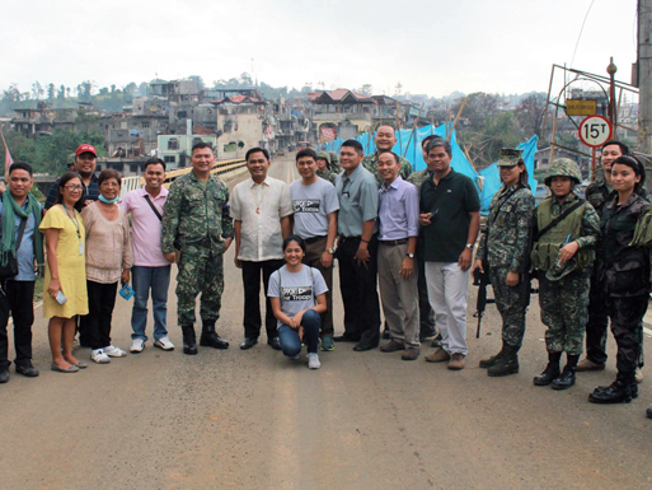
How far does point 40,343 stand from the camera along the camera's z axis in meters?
6.92

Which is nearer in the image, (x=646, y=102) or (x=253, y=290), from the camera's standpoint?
(x=253, y=290)

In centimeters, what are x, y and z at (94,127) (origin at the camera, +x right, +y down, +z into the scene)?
(-2606, -1318, 7441)

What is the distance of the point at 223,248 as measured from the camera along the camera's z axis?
6.80 m

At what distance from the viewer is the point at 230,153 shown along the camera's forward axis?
7502 centimetres

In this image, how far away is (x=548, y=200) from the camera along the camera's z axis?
5714 millimetres

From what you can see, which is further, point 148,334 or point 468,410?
point 148,334

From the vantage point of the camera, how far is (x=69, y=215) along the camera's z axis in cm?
592

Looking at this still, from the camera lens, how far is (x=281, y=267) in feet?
21.2

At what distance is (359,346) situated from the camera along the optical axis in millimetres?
6787

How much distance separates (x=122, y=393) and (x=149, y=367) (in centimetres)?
79

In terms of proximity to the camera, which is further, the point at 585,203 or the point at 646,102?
the point at 646,102

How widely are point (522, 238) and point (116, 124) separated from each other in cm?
7451

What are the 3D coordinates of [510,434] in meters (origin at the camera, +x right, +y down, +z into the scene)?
(1.23, 1.27, 4.58)

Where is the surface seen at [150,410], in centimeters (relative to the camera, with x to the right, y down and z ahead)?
(-130, 122, 490)

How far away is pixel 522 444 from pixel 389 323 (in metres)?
2.56

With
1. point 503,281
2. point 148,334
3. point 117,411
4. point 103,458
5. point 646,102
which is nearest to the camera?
point 103,458

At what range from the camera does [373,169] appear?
819cm

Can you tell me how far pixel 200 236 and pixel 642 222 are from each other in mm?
3863

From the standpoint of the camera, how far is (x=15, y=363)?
5.79 meters

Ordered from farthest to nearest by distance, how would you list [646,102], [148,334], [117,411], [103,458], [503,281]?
[646,102], [148,334], [503,281], [117,411], [103,458]

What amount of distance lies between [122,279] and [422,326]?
3153 millimetres

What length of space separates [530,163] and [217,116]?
63055 millimetres
